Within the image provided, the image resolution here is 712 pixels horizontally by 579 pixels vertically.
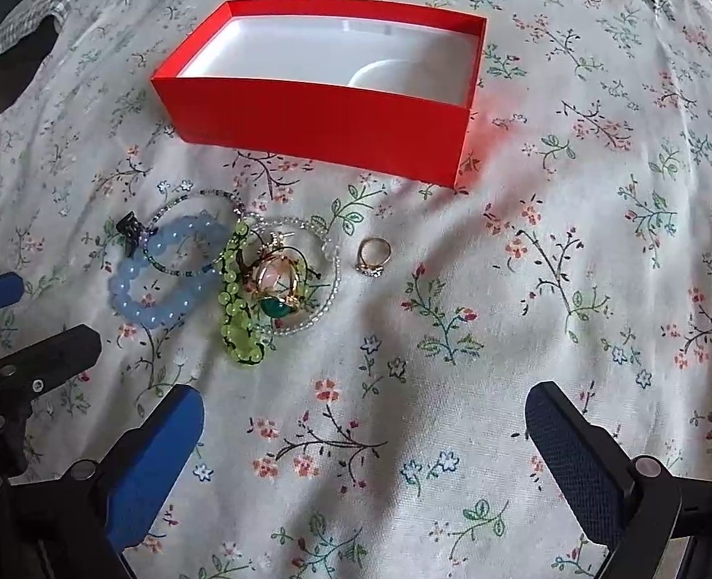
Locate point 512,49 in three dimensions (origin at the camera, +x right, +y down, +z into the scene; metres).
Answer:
(0.117, -0.179, 0.231)

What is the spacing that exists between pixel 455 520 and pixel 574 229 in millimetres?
153

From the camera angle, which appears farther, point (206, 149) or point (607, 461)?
point (206, 149)

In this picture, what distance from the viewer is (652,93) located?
0.679 feet

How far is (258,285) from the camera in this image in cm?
17.4

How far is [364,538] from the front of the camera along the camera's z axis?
0.14 m

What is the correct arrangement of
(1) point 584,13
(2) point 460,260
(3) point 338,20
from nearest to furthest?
(2) point 460,260, (3) point 338,20, (1) point 584,13

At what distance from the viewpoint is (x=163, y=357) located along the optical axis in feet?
0.59

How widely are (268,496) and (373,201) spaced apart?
0.15 m

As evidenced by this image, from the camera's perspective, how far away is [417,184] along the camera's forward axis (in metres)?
0.20

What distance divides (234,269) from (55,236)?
0.526ft

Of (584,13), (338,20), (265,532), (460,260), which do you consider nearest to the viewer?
(265,532)

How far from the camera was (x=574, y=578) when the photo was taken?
0.12 m

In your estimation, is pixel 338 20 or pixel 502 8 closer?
pixel 338 20

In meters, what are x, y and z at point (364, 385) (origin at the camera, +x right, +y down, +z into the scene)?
(0.004, 0.043, 0.168)

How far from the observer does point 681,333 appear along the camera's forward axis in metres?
0.15

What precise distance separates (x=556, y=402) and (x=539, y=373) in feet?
0.24

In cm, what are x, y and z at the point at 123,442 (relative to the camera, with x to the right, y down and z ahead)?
(-5.4, 3.6, 7.3)

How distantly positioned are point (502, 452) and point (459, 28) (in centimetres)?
22.8

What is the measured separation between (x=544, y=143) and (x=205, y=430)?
0.24m

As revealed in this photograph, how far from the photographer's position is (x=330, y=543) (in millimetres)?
138

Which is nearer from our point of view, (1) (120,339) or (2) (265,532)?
(2) (265,532)

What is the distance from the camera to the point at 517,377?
0.509 feet
